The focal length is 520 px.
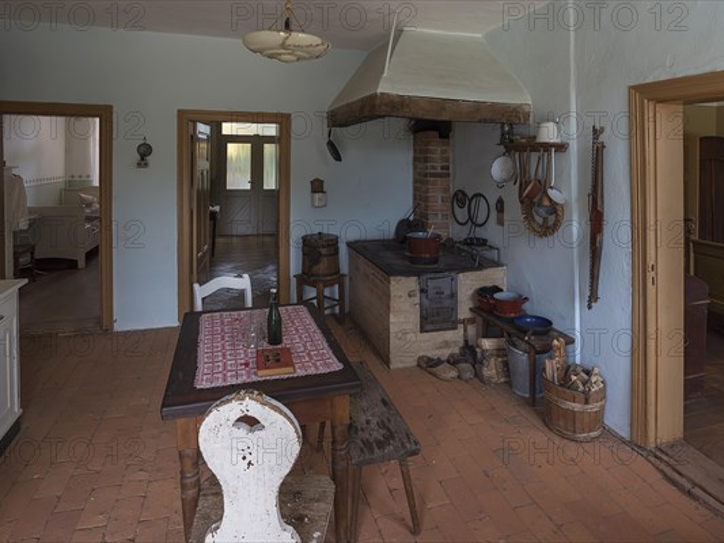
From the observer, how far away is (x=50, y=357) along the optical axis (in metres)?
4.18

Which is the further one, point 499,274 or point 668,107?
point 499,274

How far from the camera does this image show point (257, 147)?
11118 mm

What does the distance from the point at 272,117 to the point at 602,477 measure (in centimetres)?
396

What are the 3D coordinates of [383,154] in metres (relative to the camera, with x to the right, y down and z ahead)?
(0.22, -1.19, 5.29)

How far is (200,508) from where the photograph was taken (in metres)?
1.76

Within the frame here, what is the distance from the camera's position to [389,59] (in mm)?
3681

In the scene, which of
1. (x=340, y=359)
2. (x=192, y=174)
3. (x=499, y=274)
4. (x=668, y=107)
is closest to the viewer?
(x=340, y=359)

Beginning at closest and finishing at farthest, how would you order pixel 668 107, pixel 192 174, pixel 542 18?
pixel 668 107 < pixel 542 18 < pixel 192 174

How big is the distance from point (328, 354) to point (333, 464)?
1.41ft

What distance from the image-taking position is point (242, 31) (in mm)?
4438

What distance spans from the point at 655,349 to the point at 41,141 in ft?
29.5

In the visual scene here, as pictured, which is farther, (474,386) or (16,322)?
(474,386)

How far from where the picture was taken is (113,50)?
4.51 meters

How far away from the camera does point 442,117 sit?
353 cm

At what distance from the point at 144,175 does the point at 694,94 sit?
4.19 m

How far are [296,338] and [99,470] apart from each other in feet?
4.14

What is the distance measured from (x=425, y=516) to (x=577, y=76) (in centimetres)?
262

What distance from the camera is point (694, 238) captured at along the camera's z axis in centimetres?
471

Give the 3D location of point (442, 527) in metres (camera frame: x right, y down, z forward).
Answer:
(0.34, 1.08, 2.19)

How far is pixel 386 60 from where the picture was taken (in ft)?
12.2

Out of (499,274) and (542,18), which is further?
(499,274)

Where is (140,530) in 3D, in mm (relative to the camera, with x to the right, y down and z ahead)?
(-919, 1074, 2168)
